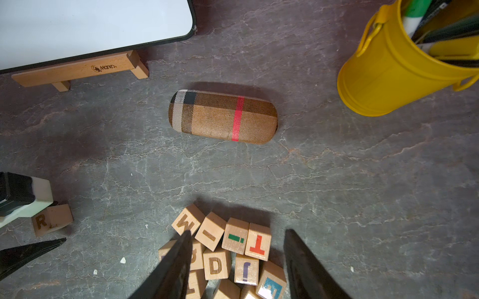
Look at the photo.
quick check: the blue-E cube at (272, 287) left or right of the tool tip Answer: right
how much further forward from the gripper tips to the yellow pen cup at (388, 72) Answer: 12.0 centimeters
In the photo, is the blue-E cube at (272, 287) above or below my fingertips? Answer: below
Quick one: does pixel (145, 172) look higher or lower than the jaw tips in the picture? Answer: higher
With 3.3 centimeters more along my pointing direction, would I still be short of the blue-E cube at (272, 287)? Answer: yes
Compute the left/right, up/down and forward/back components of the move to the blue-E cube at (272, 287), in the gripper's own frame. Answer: right 4.3 centimeters, down 14.6 centimeters, forward 4.9 centimeters
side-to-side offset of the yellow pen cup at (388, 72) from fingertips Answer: right 15.1 centimeters
